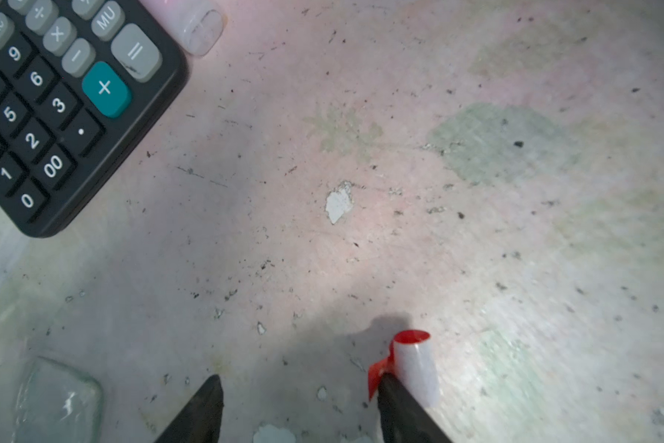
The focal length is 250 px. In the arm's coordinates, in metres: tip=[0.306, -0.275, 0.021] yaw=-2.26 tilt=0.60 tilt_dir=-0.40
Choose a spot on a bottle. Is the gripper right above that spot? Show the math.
Bottle: at (191, 19)
Spot straight below the gripper: (305, 367)
Gap right in the picture ≈ -0.053 m
Gap up in the picture ≈ 0.151 m
Picture right, in the arm's axes = (cos(yaw), sin(yaw)) = (cos(-2.26), sin(-2.26)) = (-0.636, -0.772)
Picture up, in the arm's axes = (-sin(yaw), cos(yaw)) = (0.772, -0.636)
Move = gap right * picture right + gap up * picture up = -0.053 * (-0.636, -0.772) + 0.151 * (0.772, -0.636) = (0.150, -0.055) m
Target = tip + move = (0.306, -0.275) + (0.150, -0.055) = (0.456, -0.330) m
Length of the move = sqrt(0.150^2 + (-0.055)^2) = 0.160 m
Lined up (within 0.02 m)? 0.160 >= 0.02, so no
